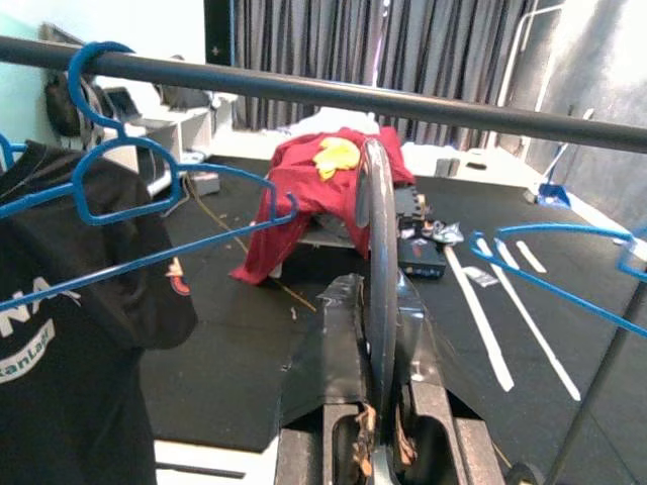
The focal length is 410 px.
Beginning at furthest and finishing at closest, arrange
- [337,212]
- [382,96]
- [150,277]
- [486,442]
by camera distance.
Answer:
[337,212]
[150,277]
[382,96]
[486,442]

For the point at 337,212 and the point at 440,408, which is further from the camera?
the point at 337,212

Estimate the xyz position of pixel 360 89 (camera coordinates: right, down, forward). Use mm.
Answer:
(23, -95, 262)

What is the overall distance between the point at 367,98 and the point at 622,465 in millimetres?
1121

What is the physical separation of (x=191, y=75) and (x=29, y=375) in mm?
371

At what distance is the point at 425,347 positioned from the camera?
0.240ft

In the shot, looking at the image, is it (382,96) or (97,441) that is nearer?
(382,96)

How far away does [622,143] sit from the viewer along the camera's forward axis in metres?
0.276

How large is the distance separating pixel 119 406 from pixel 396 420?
21.61 inches

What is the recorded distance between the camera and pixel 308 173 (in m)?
1.416

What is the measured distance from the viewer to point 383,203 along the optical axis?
0.247 ft

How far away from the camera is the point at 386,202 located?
7.6 centimetres

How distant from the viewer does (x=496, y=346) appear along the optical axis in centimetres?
127.7

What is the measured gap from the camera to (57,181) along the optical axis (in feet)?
1.064

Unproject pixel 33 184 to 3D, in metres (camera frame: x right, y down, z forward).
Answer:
(-0.224, -0.040, 0.312)

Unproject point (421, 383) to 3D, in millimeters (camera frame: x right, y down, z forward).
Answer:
(16, 24, 67)

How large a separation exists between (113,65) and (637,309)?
27.22 inches

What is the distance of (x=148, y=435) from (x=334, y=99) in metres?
0.548

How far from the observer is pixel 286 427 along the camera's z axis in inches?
2.61

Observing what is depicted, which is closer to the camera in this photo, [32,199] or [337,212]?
[32,199]

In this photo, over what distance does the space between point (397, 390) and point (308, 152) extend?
1.513 meters

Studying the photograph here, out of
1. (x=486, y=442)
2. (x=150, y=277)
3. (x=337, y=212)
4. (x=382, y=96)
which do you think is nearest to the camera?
(x=486, y=442)

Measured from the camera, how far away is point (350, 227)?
51.27 inches
